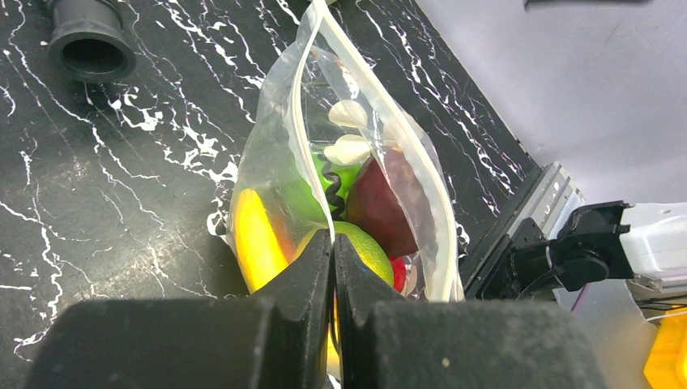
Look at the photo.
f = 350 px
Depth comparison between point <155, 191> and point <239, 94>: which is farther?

Probably point <239, 94>.

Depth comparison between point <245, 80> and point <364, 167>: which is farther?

Probably point <245, 80>.

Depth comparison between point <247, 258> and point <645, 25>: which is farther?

Probably point <645, 25>.

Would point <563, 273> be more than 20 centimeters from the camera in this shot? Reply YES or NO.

YES

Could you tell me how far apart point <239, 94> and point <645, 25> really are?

roughly 58.1 centimeters

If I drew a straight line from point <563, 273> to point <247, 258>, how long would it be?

It's about 37.3 centimeters.

